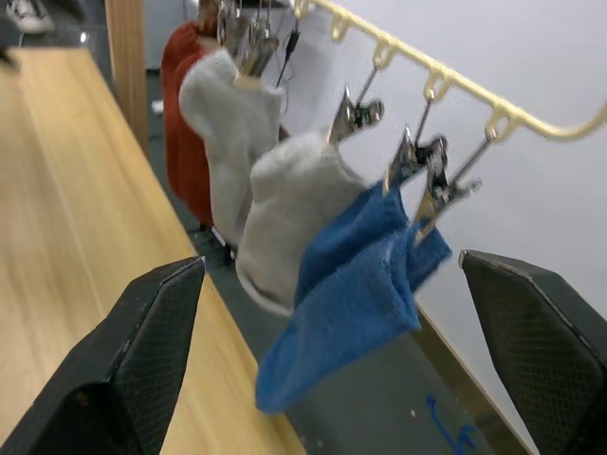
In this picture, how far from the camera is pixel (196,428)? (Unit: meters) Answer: Pixel (196,428) sits about 0.273 m away.
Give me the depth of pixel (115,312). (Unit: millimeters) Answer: About 71 mm from the camera.
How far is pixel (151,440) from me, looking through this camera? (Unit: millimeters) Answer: 71 mm, roughly.
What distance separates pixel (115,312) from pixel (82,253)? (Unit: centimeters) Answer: It comes to 32.1 cm.
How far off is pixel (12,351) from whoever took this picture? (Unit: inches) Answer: 10.7 in.
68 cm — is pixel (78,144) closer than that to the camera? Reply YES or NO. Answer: YES
